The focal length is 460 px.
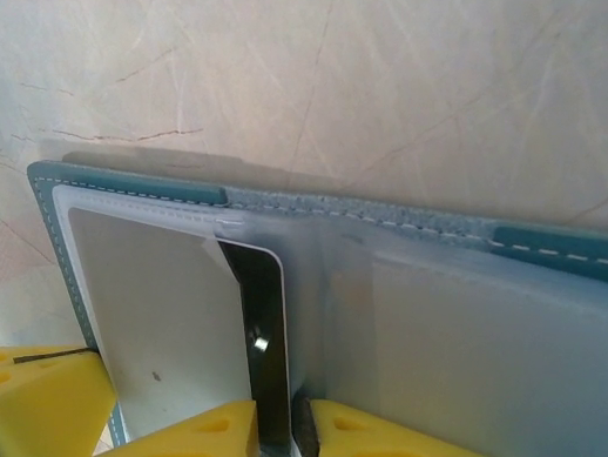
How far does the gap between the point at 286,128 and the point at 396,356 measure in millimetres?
41

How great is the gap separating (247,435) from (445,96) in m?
0.058

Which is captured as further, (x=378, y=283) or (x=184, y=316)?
(x=184, y=316)

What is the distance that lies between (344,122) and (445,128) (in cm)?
1.5

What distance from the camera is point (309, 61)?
0.070m

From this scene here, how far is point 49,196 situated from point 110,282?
2.7 centimetres

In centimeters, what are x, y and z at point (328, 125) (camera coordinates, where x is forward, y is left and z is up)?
(7.2, -0.4, 1.6)

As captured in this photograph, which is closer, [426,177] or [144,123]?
[426,177]

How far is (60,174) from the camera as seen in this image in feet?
0.342

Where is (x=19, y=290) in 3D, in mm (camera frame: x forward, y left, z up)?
(140, 91, -20)

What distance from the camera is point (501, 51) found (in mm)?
58

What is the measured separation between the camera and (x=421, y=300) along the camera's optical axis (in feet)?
0.225

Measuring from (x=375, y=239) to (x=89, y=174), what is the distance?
0.215 ft

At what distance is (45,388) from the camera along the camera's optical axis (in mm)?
102

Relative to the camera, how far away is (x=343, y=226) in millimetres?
73

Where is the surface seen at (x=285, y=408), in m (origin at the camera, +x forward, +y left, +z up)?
(0.087, 0.004, -0.035)

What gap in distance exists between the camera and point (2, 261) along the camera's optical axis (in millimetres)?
138

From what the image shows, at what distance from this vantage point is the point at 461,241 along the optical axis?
0.066 meters

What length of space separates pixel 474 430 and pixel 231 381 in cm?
4.7

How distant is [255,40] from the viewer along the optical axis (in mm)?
72
